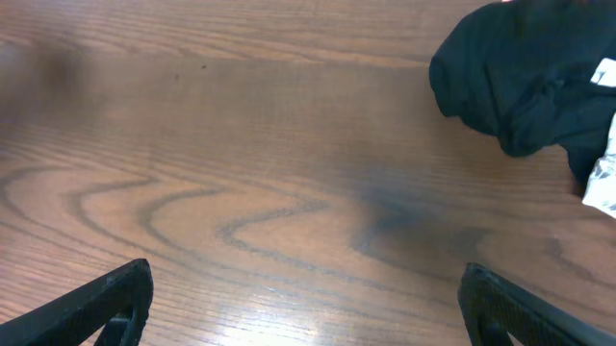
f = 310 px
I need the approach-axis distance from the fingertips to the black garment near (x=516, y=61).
0.237 metres.
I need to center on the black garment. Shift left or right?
Right.
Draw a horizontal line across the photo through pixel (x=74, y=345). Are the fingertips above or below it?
Above.
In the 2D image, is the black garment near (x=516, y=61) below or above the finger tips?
Above.
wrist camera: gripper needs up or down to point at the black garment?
Up.
